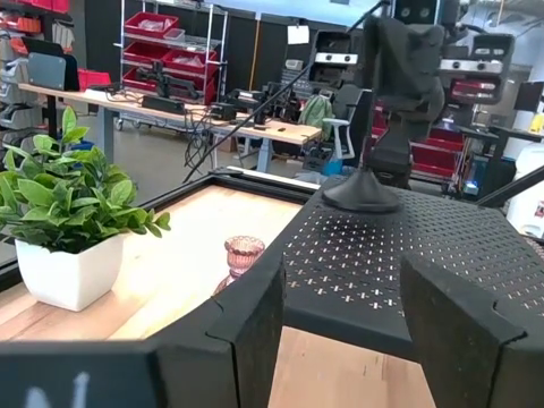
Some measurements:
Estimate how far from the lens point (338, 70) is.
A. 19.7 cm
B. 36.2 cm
B
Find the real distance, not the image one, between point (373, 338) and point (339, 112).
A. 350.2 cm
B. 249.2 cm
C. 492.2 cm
A
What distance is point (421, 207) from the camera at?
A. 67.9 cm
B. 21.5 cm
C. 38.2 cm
C
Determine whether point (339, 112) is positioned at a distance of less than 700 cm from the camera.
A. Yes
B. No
A
